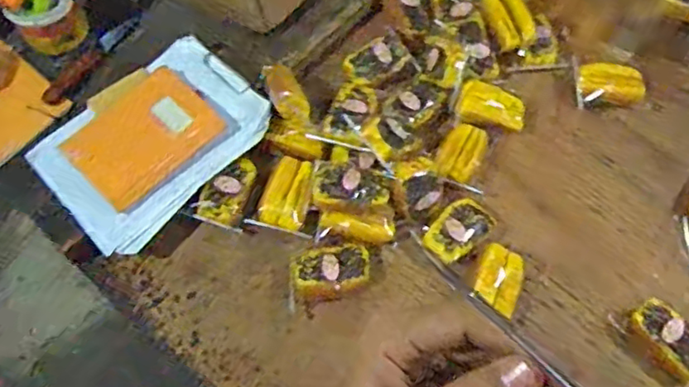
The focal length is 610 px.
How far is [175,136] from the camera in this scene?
936mm

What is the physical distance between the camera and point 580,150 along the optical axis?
1068 mm

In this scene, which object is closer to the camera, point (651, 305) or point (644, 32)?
point (651, 305)

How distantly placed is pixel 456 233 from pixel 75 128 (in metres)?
0.601

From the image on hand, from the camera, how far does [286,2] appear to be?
3.375ft

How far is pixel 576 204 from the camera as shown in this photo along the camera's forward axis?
1062mm

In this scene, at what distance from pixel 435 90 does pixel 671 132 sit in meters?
0.413

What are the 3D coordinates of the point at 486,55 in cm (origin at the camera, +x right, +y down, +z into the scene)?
(24.3, -23.6, 104.5)

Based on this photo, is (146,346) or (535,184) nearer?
(146,346)

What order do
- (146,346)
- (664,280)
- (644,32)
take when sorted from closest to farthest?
(146,346)
(664,280)
(644,32)

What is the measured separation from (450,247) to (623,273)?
1.081 feet

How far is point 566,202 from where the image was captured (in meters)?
1.062

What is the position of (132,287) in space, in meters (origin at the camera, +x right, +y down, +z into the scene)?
(-0.312, 0.139, 0.901)

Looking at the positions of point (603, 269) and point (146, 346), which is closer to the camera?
point (146, 346)

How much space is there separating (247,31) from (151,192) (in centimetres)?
30.7

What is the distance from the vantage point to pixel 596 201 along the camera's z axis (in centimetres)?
106.1

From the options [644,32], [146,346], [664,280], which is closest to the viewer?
[146,346]

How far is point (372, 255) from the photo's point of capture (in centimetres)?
94.2

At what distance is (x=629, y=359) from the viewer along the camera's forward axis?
887 millimetres

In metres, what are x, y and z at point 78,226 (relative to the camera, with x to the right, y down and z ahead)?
(-0.383, 0.048, 0.879)

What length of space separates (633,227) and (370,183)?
0.485m

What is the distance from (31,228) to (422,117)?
2.011 ft

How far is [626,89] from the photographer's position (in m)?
1.052
